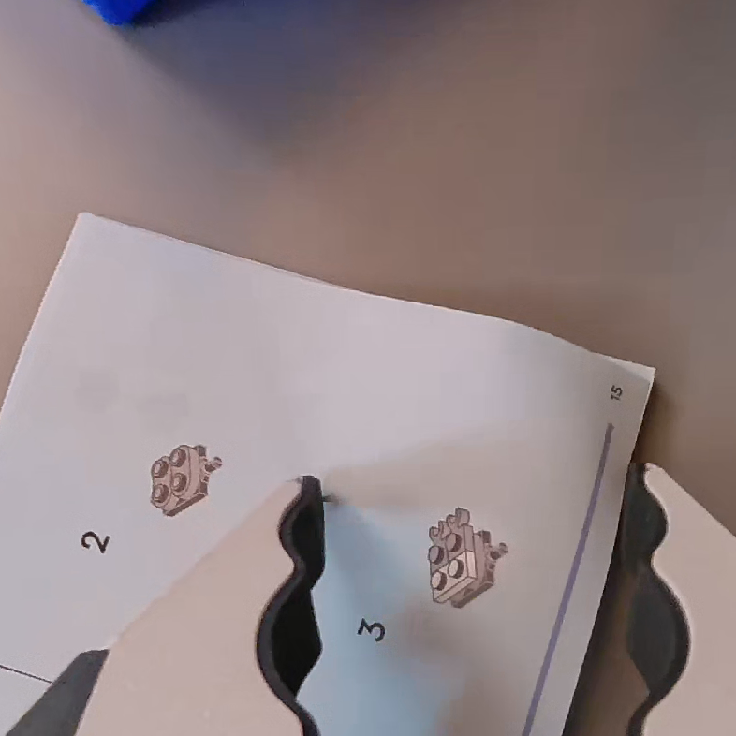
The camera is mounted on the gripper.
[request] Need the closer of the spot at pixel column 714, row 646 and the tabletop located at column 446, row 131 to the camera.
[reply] The spot at pixel column 714, row 646.
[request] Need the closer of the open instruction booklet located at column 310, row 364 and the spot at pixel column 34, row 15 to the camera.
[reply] The open instruction booklet located at column 310, row 364.
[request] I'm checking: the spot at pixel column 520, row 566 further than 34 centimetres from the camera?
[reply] No.
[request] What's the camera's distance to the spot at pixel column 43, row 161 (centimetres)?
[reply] Roughly 19.1 centimetres.
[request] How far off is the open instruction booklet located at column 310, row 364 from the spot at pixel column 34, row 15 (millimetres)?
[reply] Roughly 102 millimetres.
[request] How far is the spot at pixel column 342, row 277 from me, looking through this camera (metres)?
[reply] Roughly 0.173 metres.
